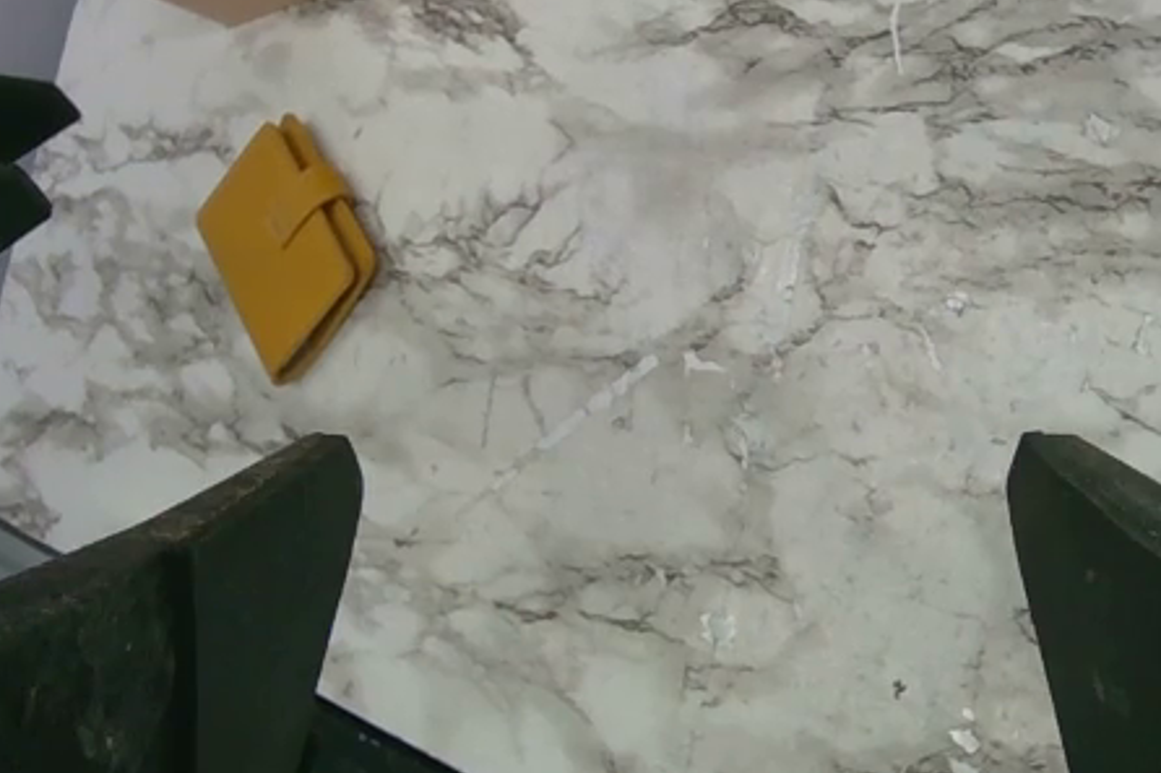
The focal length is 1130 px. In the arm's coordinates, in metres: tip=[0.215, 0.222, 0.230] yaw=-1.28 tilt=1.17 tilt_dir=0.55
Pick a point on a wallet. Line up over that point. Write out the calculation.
Wallet: at (290, 248)
Where the gripper would land: (1092, 519)
Error right in the picture ≈ -0.336 m
Error up in the picture ≈ 0.129 m
Picture right, in the arm's axes = (cos(yaw), sin(yaw)) = (cos(-1.28), sin(-1.28)) = (0.287, -0.958)
Picture up, in the arm's axes = (-sin(yaw), cos(yaw)) = (0.958, 0.287)
Move = error right × picture right + error up × picture up = -0.336 × (0.287, -0.958) + 0.129 × (0.958, 0.287) = (0.027, 0.359) m
Target = tip + move = (0.215, 0.222) + (0.027, 0.359) = (0.242, 0.581) m
Distance to move = √(0.027² + 0.359²) = 0.360 m
Lined up to begin with (within 0.02 m)? 0.360 ≥ 0.02, so no
